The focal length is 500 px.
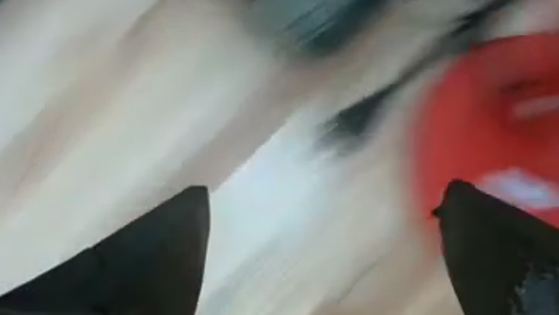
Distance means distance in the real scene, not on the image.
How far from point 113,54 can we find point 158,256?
1.001 feet

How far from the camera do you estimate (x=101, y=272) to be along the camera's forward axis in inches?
2.65

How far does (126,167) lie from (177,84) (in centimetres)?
6.5

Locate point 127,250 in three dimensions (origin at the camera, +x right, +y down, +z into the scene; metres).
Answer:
(-0.022, 0.014, 0.074)

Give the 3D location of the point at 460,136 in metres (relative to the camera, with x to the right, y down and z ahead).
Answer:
(0.101, -0.012, 0.276)

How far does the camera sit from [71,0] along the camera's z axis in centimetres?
36.3

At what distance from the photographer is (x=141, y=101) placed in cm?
33.9

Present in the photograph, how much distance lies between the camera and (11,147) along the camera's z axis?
0.347m

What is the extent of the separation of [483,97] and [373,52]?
0.254 feet

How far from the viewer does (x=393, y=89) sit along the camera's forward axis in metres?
0.313

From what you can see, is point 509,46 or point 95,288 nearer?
point 95,288

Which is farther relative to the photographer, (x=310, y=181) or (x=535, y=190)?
(x=310, y=181)

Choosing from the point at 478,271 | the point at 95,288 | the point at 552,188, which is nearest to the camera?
the point at 95,288

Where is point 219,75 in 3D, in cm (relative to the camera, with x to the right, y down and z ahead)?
(-4.1, -5.6, 33.4)

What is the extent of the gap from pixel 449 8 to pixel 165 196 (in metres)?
0.222

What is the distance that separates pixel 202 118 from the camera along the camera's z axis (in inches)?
12.98

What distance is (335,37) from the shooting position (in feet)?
0.986

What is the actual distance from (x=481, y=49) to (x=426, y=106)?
0.046m

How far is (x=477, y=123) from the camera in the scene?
10.84 inches

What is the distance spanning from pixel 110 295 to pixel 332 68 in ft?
0.911

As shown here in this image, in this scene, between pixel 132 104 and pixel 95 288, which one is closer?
pixel 95 288

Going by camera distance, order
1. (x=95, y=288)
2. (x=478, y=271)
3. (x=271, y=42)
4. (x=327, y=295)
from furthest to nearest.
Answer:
(x=271, y=42)
(x=327, y=295)
(x=478, y=271)
(x=95, y=288)

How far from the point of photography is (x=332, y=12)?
1.001 feet
